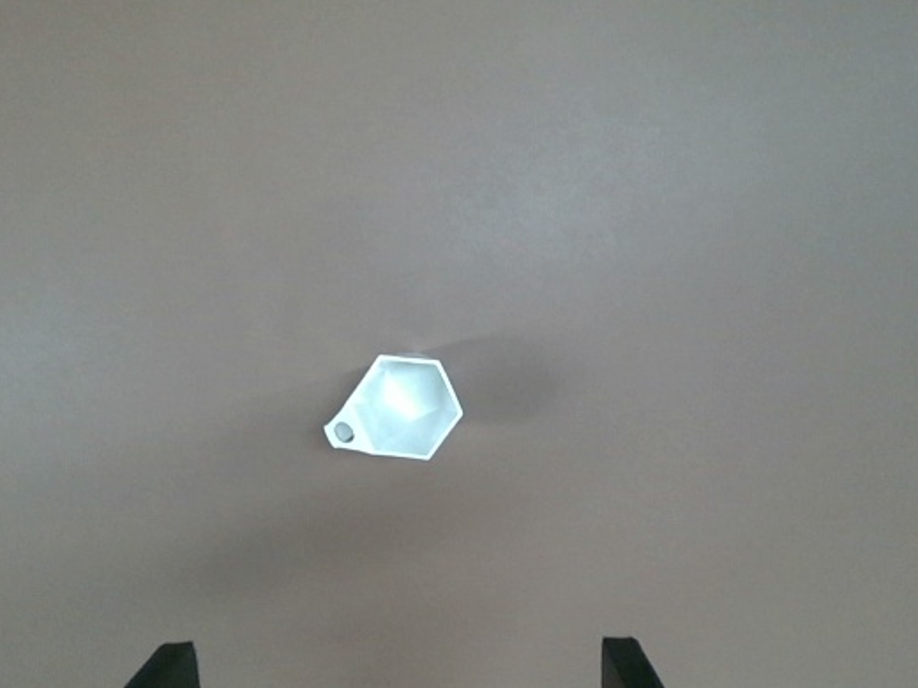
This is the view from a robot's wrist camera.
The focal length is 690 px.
<question>Report the distance the cup lies ahead of the fingertips along the gripper's heading. (Unit: centimetres) Leave out the unit.</question>
<answer>44.2</answer>
